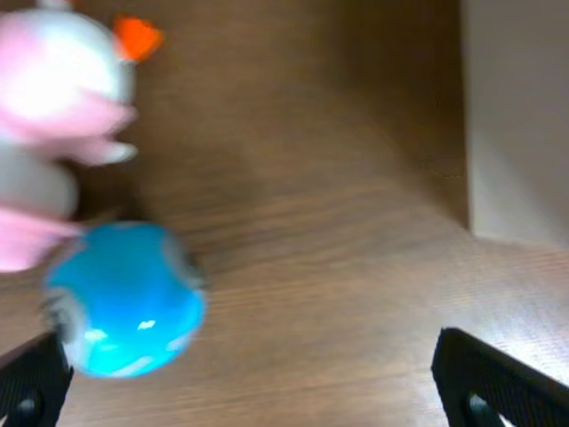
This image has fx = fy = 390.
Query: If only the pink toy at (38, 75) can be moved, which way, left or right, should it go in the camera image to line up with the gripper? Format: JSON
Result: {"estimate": "right"}
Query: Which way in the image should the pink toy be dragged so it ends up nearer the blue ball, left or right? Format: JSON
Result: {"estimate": "right"}
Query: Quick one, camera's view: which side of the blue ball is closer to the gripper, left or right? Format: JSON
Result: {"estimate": "right"}
